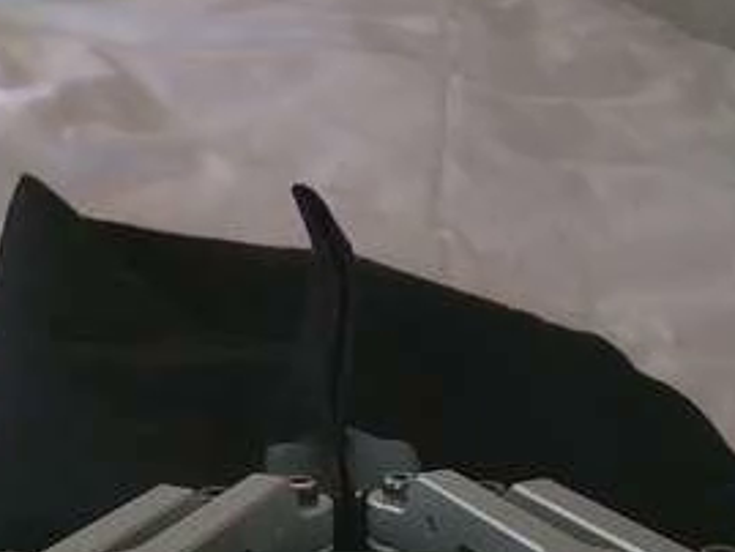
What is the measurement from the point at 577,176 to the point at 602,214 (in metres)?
0.04

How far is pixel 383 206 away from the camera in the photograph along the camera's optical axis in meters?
0.49

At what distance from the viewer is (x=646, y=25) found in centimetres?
131.6

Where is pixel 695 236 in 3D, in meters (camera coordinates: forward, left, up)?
(0.644, -0.189, 0.024)

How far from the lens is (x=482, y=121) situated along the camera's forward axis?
637mm

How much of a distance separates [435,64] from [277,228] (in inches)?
13.53

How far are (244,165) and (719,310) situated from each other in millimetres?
259

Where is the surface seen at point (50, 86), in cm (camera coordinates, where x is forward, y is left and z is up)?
(44.3, 13.4, 8.0)

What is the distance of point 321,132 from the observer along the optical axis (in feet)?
1.75

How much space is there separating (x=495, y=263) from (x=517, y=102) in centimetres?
26.8

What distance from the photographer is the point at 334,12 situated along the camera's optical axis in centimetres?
74.2

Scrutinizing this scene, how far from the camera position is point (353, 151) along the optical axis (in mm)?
530

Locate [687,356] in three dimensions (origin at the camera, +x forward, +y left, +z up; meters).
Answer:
(0.496, -0.141, -0.035)

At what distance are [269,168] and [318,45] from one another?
0.20m

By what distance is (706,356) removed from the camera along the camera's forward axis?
1.659 feet

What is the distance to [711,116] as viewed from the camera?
3.303ft

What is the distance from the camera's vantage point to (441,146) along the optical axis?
577 mm
